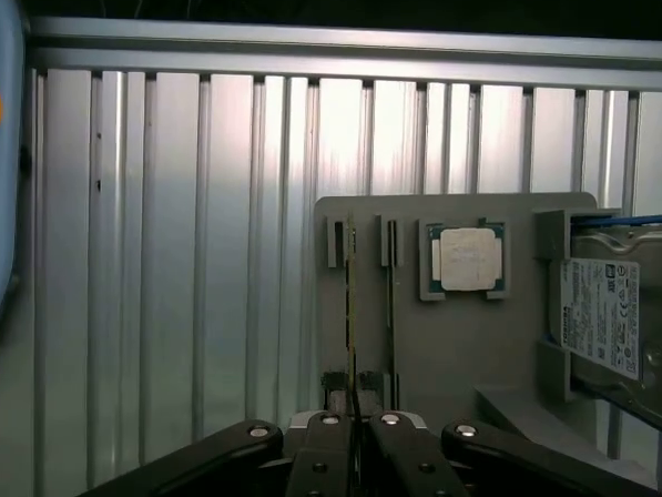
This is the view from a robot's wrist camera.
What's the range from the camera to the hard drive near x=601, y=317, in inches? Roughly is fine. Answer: 10in
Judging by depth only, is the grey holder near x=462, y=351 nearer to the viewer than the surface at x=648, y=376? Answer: no
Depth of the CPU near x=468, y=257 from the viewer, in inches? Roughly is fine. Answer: 12in
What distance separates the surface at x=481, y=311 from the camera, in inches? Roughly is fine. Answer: 13in
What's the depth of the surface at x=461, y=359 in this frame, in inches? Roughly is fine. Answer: 13in
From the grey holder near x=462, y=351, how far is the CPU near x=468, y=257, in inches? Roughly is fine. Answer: 3in
